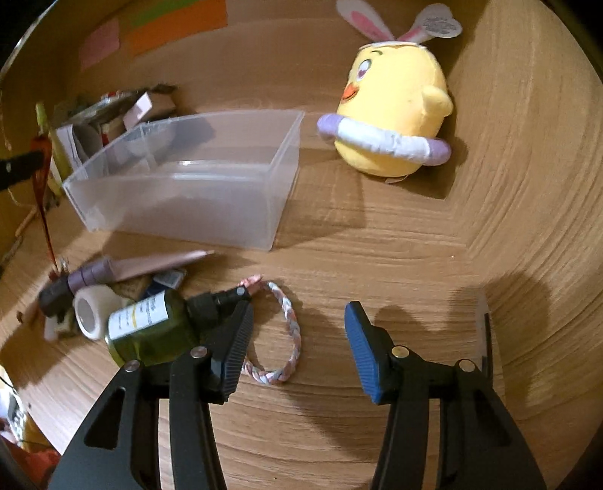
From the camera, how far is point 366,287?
16.9 cm
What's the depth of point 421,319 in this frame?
14.8 cm
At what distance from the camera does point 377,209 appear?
23.2 cm
